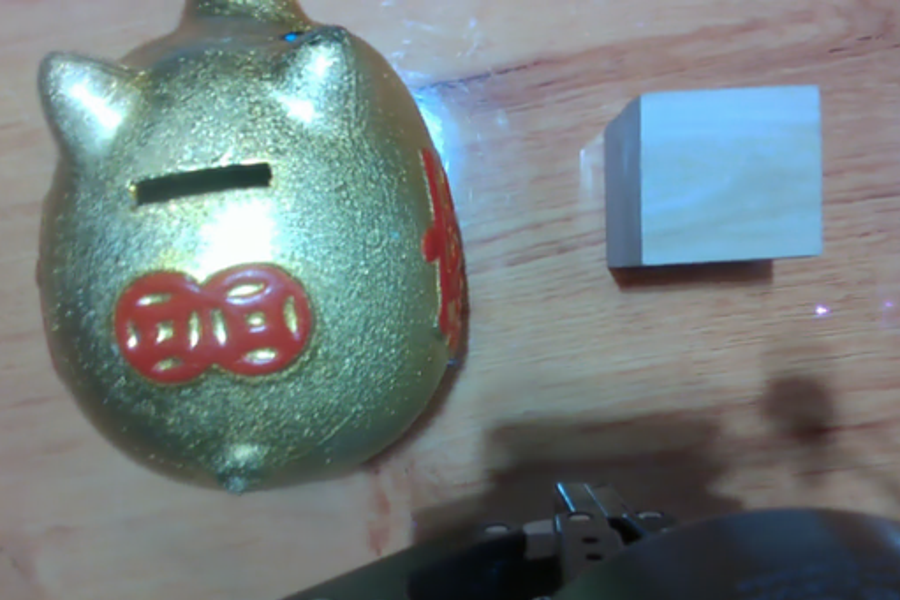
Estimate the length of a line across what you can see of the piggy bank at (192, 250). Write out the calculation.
True span ≈ 12.2 cm
Endpoints: (39, 278), (451, 205)
Apparent span = √((451 − 39)² + (278 − 205)²) = 418 px
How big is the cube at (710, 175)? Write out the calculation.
True span ≈ 7.5 cm
Endpoints: (606, 181), (821, 170)
Apparent span = √((821 − 606)² + (181 − 170)²) = 215 px
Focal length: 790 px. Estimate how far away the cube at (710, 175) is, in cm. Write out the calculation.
Depth = focal length × true span ÷ apparent span = 790 × 7.5 ÷ 215 = 27.6 cm
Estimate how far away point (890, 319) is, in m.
0.33
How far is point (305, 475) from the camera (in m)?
0.24
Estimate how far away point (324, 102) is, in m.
0.22
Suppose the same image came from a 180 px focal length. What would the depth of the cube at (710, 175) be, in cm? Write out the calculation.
Depth = focal length × true span ÷ apparent span = 180 × 7.5 ÷ 215 = 6.3 cm
